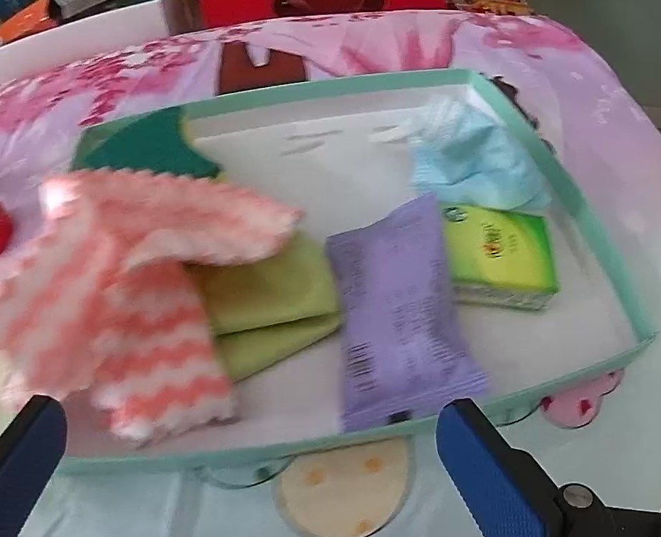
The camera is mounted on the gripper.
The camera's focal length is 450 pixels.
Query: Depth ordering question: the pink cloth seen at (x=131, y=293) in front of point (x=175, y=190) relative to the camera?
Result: yes
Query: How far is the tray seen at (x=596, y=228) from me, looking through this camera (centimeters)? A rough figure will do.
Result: 21 centimetres
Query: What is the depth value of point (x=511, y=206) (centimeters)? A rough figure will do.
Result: 21 centimetres
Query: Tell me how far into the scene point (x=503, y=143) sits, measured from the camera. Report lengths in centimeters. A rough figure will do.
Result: 19 centimetres
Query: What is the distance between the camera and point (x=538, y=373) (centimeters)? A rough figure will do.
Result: 19 centimetres
